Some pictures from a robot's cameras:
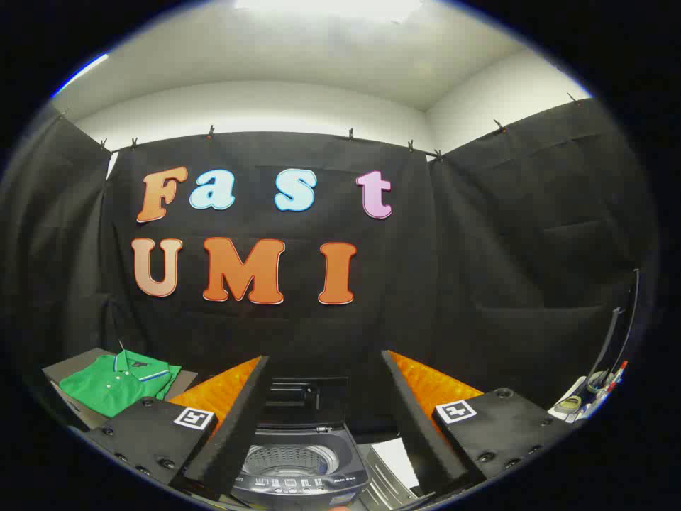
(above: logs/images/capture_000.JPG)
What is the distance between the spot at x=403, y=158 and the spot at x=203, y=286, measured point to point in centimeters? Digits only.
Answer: 139.3
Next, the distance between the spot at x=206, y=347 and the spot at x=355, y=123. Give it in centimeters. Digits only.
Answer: 190.5
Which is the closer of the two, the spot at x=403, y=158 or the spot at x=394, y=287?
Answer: spot at x=394, y=287
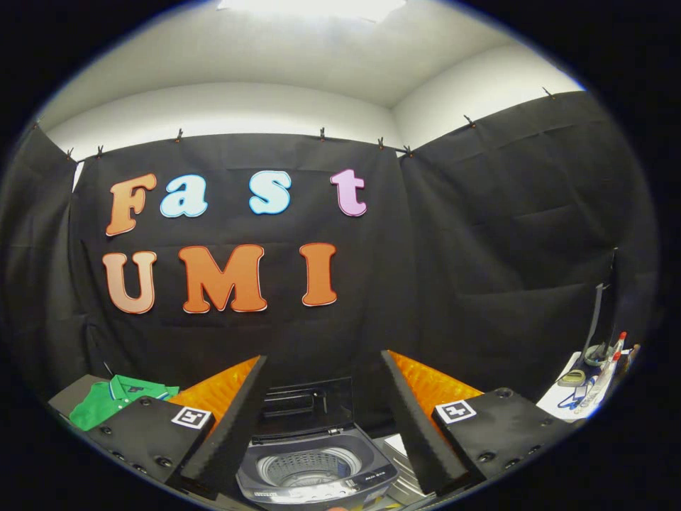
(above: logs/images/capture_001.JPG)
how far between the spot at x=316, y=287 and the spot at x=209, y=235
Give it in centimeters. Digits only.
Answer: 54.7
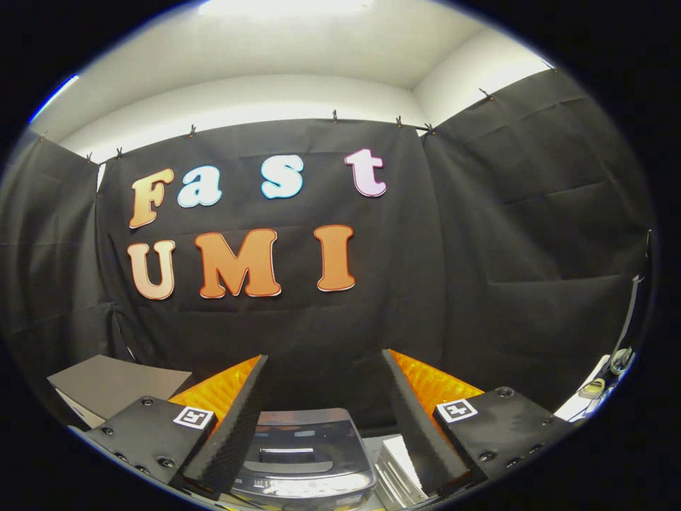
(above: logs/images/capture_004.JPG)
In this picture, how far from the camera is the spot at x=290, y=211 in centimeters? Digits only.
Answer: 97.7
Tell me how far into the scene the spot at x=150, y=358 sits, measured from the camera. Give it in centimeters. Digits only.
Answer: 86.6
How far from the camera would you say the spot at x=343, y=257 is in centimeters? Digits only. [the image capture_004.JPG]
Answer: 98.7
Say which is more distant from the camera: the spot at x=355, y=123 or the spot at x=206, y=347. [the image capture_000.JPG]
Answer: spot at x=355, y=123
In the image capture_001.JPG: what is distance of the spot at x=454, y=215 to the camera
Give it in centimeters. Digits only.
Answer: 110.3
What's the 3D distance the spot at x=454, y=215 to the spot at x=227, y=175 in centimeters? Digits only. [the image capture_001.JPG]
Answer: 116.5
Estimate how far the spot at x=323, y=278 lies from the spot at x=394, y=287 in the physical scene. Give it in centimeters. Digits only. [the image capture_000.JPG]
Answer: 35.6
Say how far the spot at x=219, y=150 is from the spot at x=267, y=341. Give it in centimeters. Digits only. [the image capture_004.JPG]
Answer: 111.5
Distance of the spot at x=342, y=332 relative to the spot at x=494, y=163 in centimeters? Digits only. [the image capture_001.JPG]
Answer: 121.8
